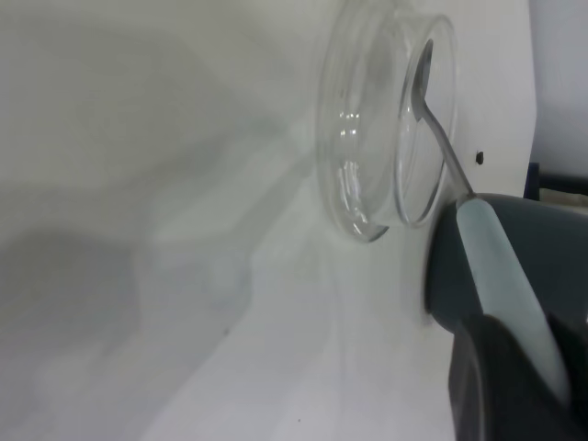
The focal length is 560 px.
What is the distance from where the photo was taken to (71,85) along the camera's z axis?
0.097 metres

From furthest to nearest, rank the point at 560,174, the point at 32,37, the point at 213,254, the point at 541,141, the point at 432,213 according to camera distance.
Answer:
the point at 560,174
the point at 541,141
the point at 432,213
the point at 213,254
the point at 32,37

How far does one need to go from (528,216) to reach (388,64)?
0.154 m

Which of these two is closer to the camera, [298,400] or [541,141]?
[298,400]

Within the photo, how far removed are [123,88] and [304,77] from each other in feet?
0.234

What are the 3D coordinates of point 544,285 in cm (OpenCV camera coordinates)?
(13.3, 3.2, 31.0)

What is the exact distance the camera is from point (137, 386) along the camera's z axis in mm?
126

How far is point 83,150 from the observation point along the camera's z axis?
10.1 cm

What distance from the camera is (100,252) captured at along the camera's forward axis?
0.109 metres

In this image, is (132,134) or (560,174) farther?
(560,174)

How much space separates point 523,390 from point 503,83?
463 millimetres

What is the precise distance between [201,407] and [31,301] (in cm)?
6.6

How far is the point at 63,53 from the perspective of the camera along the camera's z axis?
9.4 cm

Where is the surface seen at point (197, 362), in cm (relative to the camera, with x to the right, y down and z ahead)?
(-2.6, 3.5, 14.5)

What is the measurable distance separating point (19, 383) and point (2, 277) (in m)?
0.020

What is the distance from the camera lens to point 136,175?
114mm

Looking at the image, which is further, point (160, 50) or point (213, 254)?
point (213, 254)

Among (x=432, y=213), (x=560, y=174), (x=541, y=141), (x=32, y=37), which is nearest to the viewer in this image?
(x=32, y=37)

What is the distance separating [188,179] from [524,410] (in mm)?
82

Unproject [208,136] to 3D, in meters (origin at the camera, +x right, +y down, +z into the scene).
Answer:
(-0.022, -0.021, 0.132)

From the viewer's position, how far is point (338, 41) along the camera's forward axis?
18.2 centimetres

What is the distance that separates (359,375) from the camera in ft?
0.866

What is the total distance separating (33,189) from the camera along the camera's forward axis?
9.4 centimetres
